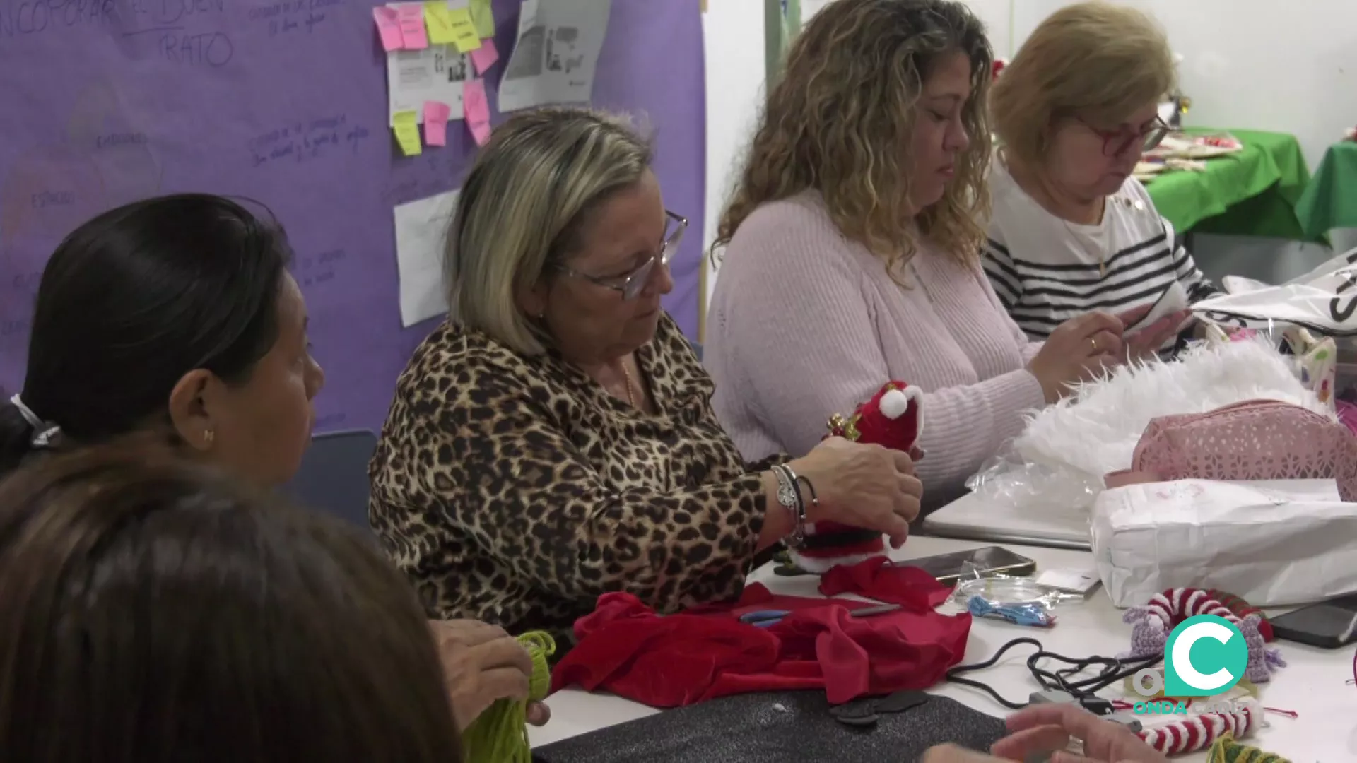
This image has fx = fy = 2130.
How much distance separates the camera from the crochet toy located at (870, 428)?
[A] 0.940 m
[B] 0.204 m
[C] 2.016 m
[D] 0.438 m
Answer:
C
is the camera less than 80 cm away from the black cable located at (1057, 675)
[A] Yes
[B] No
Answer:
B
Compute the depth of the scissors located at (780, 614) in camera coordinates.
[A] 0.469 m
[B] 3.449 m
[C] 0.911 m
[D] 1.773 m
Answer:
D
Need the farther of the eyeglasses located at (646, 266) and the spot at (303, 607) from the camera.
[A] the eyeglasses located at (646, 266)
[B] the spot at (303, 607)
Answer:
A
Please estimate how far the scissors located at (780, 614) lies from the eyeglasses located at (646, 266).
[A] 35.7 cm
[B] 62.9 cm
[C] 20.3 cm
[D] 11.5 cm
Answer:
A
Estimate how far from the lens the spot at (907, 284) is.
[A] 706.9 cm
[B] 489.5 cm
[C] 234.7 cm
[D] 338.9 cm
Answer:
C
